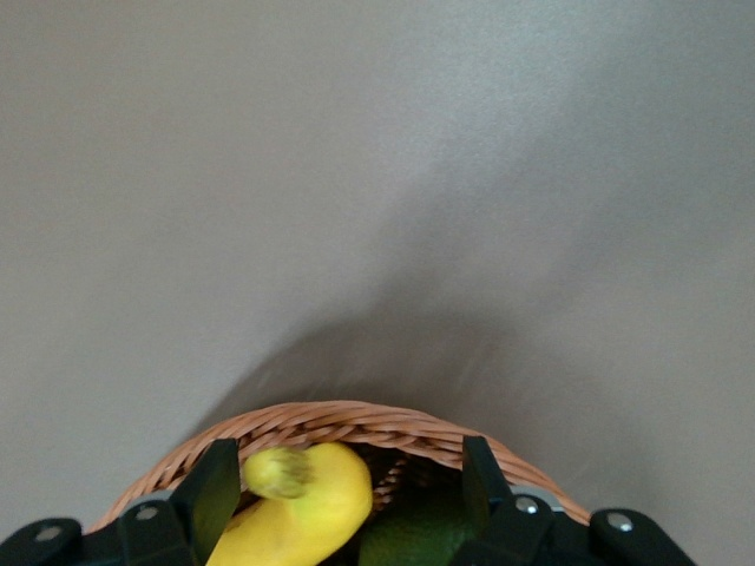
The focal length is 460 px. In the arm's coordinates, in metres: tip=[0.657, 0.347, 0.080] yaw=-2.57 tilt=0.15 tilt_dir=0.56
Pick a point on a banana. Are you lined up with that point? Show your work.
Banana: pixel (315, 489)
Spot straight below the gripper: (359, 429)
Error right in the picture: about -0.015 m
Error up in the picture: about -0.019 m
Picture right, in the arm's axes = (cos(yaw), sin(yaw)) = (cos(-2.57), sin(-2.57)) = (-0.841, -0.541)
Picture up, in the arm's axes = (-sin(yaw), cos(yaw)) = (0.541, -0.841)
Move = error right * picture right + error up * picture up = -0.015 * (-0.841, -0.541) + (-0.019) * (0.541, -0.841) = (0.002, 0.024) m
Goal = tip + move = (0.657, 0.347) + (0.002, 0.024) = (0.659, 0.371) m
Length of the move = sqrt(0.002^2 + 0.024^2) = 0.024 m
Lined up (within 0.02 m)? 0.024 >= 0.02, so no
